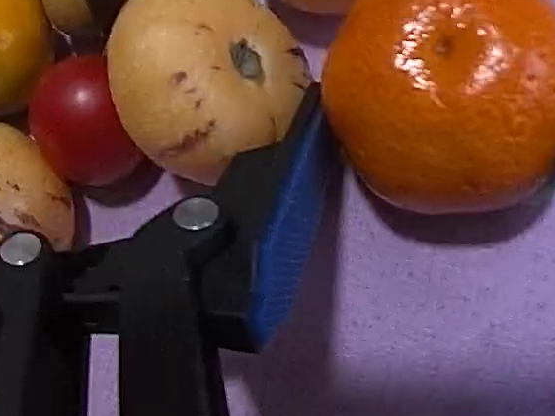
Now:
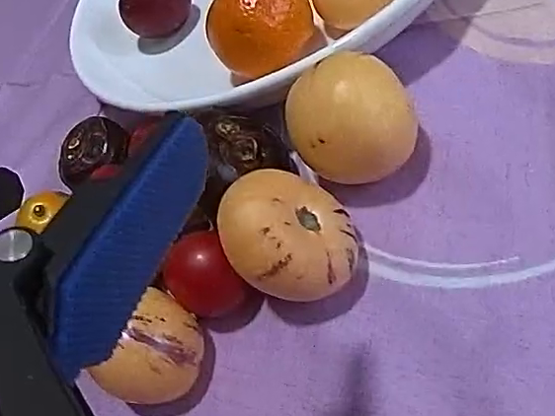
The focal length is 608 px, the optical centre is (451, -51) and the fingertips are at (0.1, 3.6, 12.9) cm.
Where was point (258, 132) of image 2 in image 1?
out of view
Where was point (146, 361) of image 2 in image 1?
out of view
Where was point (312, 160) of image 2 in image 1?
out of view
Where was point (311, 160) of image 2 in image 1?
out of view
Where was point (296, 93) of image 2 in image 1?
out of view
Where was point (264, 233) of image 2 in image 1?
[176, 81]
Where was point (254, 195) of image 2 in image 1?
[168, 16]
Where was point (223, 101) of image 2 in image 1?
out of view
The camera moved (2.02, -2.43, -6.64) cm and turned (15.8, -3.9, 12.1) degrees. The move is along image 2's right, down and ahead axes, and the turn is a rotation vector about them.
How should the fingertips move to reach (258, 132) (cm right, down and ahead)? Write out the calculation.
In image 1: out of view, so can't triangulate
Estimated depth: about 21.2 cm
Right of the camera: about -7.2 cm
Down from the camera: about 6.9 cm
From the fingertips = (right, down, depth) - fingertips = (-7.2, 6.9, 21.2) - (0.1, 3.6, 12.9) = (-7.3, 3.3, 8.3) cm
Is that point where the fingertips would close? no
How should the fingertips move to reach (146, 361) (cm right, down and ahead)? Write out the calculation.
In image 1: out of view, so can't triangulate
Estimated depth: about 13.7 cm
Right of the camera: about -9.4 cm
Down from the camera: about 12.7 cm
From the fingertips = (right, down, depth) - fingertips = (-9.4, 12.7, 13.7) - (0.1, 3.6, 12.9) = (-9.5, 9.1, 0.8) cm
Is that point where the fingertips would close? no
